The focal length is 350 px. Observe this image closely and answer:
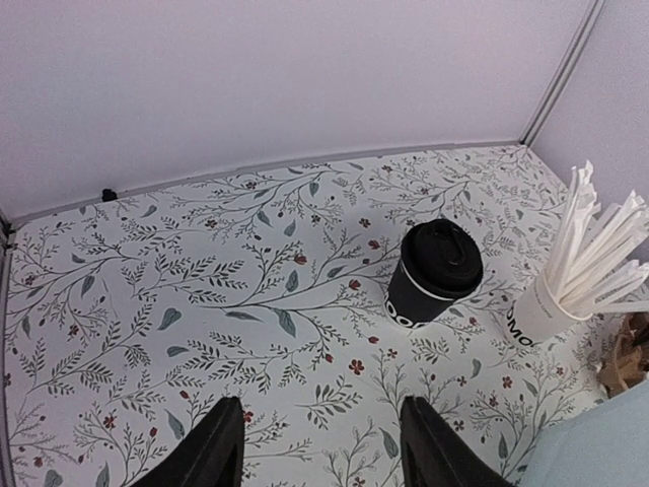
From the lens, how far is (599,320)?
45.2 cm

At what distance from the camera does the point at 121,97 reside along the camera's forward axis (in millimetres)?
360

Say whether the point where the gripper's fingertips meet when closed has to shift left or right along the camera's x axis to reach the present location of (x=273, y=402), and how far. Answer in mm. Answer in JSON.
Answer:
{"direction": "left", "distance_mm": 48}

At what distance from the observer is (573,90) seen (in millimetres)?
664

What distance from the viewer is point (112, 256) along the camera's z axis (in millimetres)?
378

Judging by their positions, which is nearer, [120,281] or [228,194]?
[120,281]

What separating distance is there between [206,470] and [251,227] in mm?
398

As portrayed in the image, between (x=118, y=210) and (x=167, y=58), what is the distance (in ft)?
0.708

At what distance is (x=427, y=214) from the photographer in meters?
0.527

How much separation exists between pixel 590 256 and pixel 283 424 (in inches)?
15.27

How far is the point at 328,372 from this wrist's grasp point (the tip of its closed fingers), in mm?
264

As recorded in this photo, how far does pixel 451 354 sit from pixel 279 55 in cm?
43.9

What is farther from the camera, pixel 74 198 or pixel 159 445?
pixel 74 198

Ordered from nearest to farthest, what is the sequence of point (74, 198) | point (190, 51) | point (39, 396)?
point (39, 396)
point (190, 51)
point (74, 198)

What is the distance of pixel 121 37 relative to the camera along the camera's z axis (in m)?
0.304

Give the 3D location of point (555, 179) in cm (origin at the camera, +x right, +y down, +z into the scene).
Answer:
(57.8, -14.8, 71.4)

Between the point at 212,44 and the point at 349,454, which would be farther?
the point at 212,44

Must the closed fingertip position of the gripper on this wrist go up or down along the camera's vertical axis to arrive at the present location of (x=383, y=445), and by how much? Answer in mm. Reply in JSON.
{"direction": "down", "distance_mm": 155}

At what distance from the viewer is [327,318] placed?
384 mm

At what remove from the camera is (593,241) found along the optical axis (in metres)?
0.318

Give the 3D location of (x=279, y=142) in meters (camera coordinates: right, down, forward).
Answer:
(-0.067, -0.153, 0.533)

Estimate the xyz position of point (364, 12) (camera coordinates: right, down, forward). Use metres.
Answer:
(0.060, -0.314, 0.409)

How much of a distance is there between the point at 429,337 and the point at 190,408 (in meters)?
0.278

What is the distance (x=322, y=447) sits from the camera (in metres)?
0.291

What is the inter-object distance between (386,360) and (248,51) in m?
0.411

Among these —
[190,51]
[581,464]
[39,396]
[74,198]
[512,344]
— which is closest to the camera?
[581,464]

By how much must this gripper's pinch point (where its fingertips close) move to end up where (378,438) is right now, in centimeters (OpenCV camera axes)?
(5.7, 14.9, 21.1)
